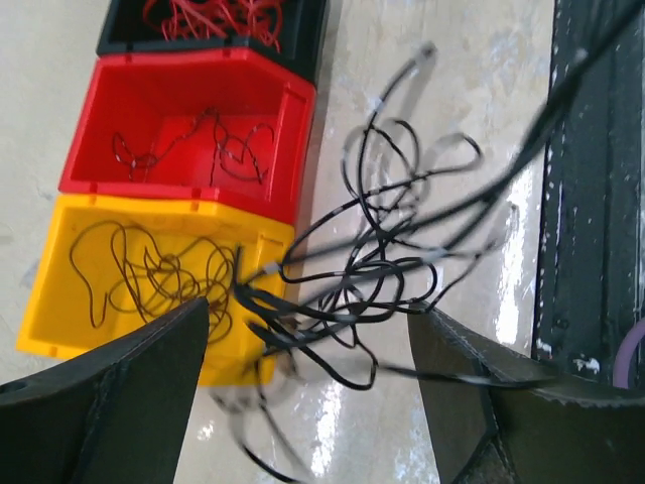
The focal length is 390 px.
Q1. Which way, left or right, should the yellow bin @ (60, 323) be dragged across the image to reach the red bin @ (181, 61)?
Options: left | right
A1. right

Q2. Taking the black bin @ (312, 30) as the reference point, is the red bin @ (181, 61) to the right or to the left in the picture?
Options: left | right
A2. left

Q3. Vertically in the image, from the yellow bin @ (60, 323) to the red bin @ (181, 61): up or down?
Options: down | up
A3. up

